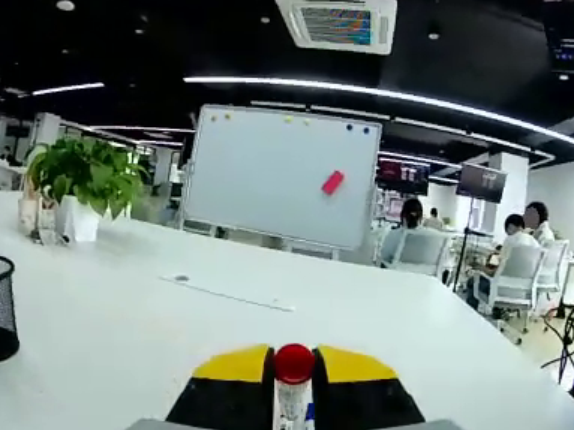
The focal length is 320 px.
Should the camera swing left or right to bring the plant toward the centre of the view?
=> Left
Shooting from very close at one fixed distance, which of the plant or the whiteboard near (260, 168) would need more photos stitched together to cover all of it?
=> The whiteboard
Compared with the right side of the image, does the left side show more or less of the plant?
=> More
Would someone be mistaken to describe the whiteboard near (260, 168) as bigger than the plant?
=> No
